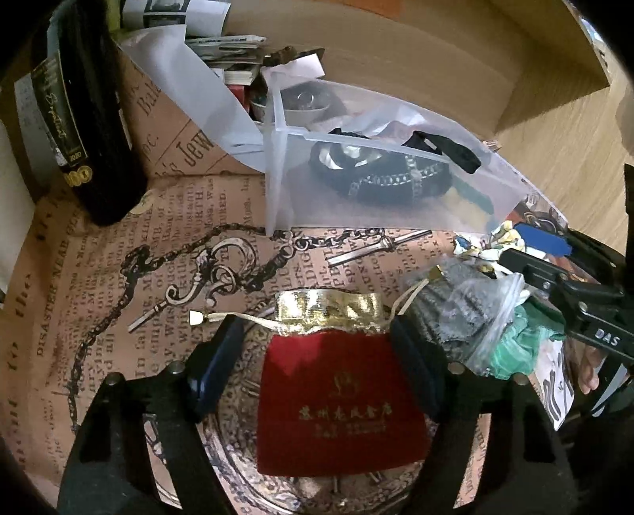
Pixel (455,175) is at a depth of 14.5 cm.
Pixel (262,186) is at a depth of 19.7 cm.
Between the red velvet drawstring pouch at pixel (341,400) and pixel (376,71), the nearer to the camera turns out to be the red velvet drawstring pouch at pixel (341,400).
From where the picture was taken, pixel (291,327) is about 11.3 cm away.
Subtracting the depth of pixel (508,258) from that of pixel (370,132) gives 17.8 cm.
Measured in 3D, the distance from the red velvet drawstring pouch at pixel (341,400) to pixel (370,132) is 31.8 cm.
